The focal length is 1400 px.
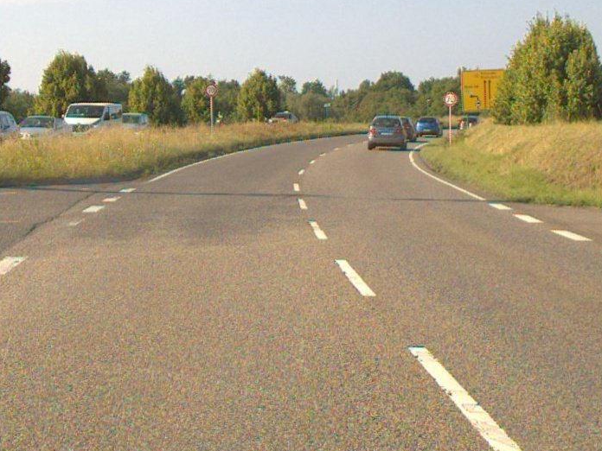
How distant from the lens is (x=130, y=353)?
9059 mm

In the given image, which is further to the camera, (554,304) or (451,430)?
(554,304)

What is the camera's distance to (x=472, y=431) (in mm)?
7046

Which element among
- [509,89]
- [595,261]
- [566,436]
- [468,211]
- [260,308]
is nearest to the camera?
[566,436]

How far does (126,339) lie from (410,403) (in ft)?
8.53

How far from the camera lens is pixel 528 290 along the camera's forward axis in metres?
13.1

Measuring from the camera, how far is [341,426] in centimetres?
709

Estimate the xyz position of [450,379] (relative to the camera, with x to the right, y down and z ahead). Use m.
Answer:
(0.88, 0.87, 8.46)

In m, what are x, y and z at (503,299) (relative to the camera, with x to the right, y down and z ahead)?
(1.77, 0.61, 12.47)

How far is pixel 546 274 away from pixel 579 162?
19.6m

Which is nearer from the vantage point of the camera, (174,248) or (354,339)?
(354,339)

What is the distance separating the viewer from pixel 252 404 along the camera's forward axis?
765cm

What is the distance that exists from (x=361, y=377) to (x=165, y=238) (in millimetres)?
9496

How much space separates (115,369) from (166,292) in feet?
12.3

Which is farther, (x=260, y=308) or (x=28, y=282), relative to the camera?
(x=28, y=282)

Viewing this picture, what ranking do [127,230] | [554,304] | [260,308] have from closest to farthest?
[260,308] → [554,304] → [127,230]

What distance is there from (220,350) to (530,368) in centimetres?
203

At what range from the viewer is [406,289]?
1301 cm

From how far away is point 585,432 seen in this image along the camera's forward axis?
23.3 feet

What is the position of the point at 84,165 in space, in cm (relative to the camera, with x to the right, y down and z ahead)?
(-505, -133, 3227)

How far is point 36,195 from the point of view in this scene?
25.9 metres

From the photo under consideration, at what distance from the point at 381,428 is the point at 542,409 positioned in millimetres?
1060

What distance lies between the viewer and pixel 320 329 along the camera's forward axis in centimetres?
1040
